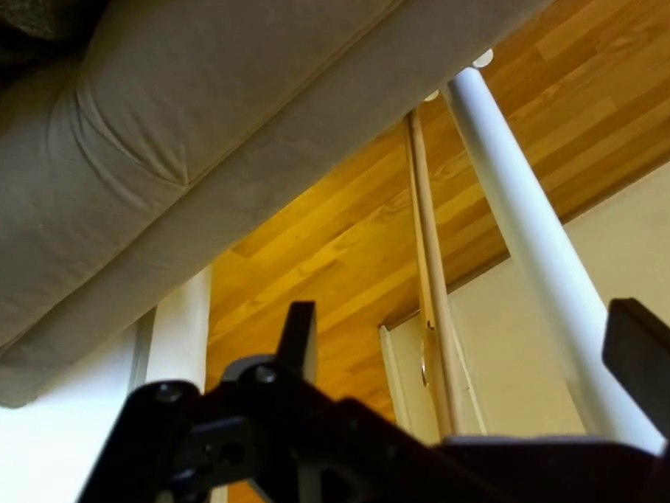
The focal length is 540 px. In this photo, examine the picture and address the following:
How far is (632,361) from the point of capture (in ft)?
0.46

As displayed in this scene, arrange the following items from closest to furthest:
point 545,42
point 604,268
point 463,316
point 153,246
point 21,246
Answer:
point 21,246, point 153,246, point 545,42, point 604,268, point 463,316

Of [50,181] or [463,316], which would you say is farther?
[463,316]

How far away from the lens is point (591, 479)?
85 mm

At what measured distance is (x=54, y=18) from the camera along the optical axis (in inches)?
10.98

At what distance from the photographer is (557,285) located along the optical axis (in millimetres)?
317

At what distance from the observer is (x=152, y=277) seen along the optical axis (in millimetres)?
416

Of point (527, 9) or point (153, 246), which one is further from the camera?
point (153, 246)

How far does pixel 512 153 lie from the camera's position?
0.39 metres

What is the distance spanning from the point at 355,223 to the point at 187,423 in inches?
48.63

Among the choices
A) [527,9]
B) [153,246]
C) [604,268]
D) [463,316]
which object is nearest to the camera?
[527,9]

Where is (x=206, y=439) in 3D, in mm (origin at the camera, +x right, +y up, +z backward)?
(-26, -38, -111)

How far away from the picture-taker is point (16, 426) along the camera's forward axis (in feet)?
1.77

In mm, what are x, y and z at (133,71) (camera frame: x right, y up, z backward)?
(-102, 91, -281)

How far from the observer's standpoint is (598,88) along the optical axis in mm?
1109

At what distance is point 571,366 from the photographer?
291mm

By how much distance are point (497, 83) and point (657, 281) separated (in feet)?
1.90

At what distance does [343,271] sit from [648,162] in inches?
31.50

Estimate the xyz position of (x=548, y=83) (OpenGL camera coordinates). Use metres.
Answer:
(0.441, 0.346, -1.094)

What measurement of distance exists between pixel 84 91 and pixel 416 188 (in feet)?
0.65

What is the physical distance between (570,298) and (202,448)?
0.842 ft

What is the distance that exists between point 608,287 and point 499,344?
0.30 meters

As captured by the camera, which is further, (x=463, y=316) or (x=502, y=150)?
(x=463, y=316)
